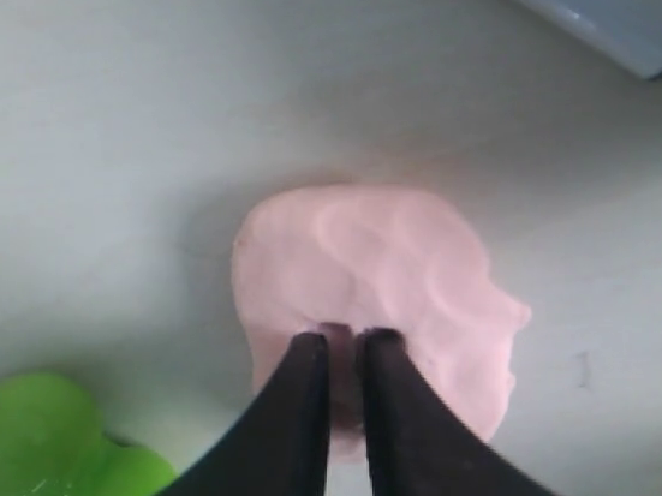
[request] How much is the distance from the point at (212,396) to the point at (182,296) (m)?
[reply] Roughly 0.029 meters.
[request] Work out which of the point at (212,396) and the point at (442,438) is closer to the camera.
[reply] The point at (442,438) is closest.
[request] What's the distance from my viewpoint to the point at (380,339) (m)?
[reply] Estimated at 0.113 meters.
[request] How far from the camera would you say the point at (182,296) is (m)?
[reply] Maybe 0.141 meters.
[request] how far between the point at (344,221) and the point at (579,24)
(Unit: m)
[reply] Just about 0.054 meters.
